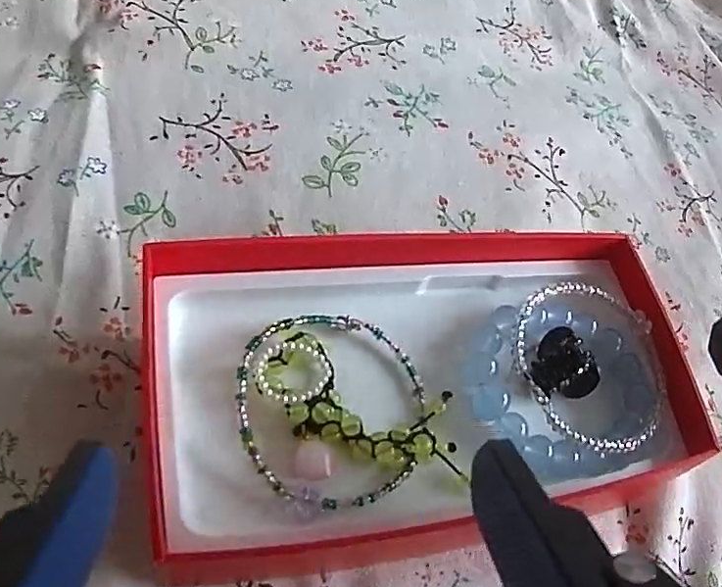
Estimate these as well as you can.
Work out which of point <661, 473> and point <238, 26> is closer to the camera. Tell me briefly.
Between point <661, 473> and point <238, 26>, the one that comes first in depth is point <661, 473>.
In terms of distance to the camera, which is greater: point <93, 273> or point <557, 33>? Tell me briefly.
From the camera's viewpoint, the farther of point <93, 273> and point <557, 33> is point <557, 33>.
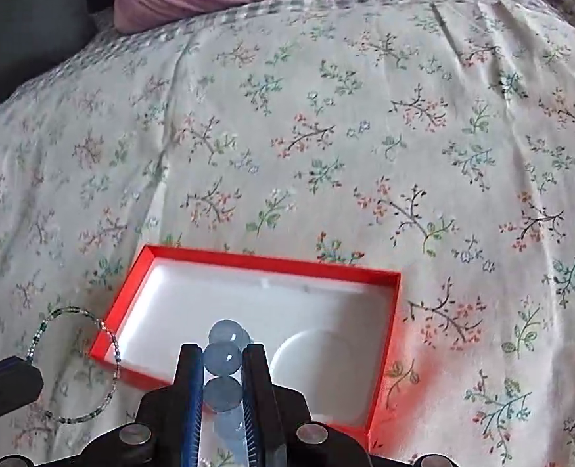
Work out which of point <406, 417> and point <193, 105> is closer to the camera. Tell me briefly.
Between point <406, 417> and point <193, 105>, the one that comes first in depth is point <406, 417>.
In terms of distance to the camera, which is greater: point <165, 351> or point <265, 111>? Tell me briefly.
From the camera's viewpoint, the farther of point <165, 351> and point <265, 111> is point <265, 111>.
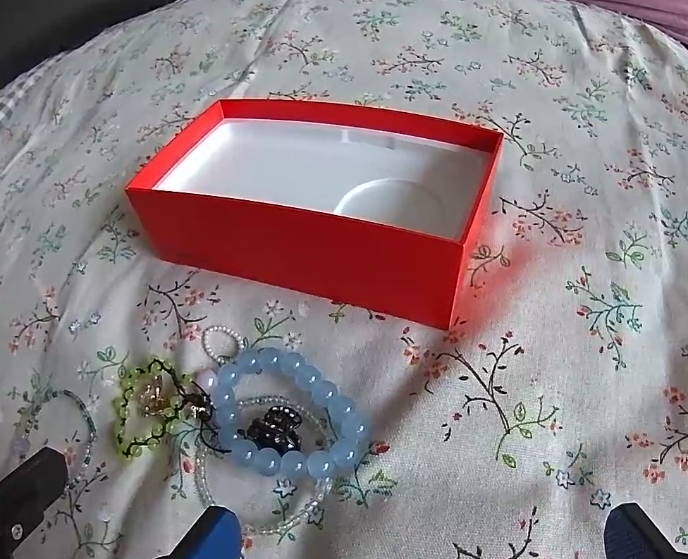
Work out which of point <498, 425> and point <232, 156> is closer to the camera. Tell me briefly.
Between point <498, 425> and point <232, 156>, the one that comes first in depth is point <498, 425>.
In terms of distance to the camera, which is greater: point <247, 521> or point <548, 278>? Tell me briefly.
From the camera's viewpoint, the farther of point <247, 521> and point <548, 278> is point <548, 278>.
